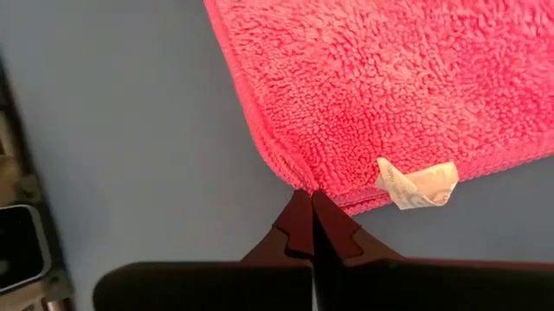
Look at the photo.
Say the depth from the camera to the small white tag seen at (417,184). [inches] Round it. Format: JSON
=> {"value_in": 4}
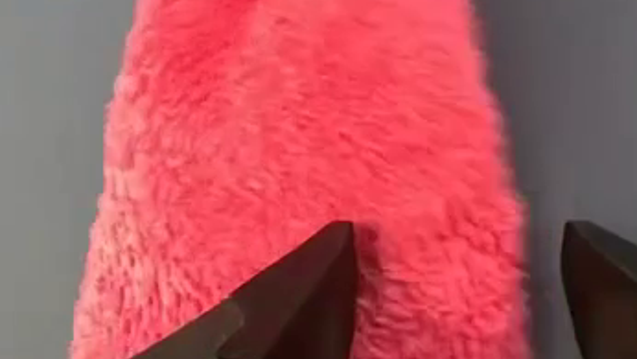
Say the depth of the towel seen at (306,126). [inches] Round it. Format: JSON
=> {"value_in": 5}
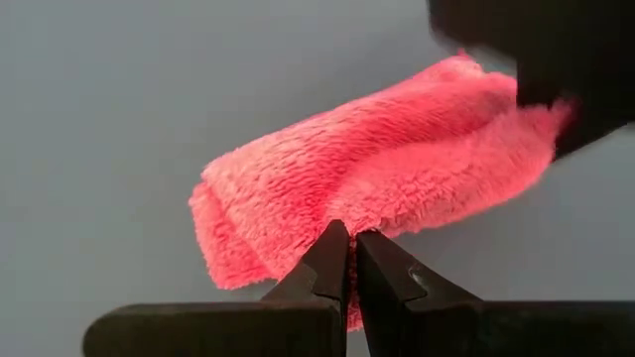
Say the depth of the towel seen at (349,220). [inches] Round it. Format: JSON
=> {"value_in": 4}
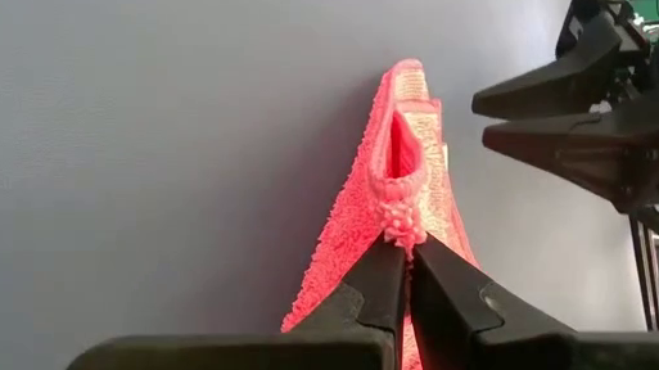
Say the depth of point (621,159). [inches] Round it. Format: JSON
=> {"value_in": 7}
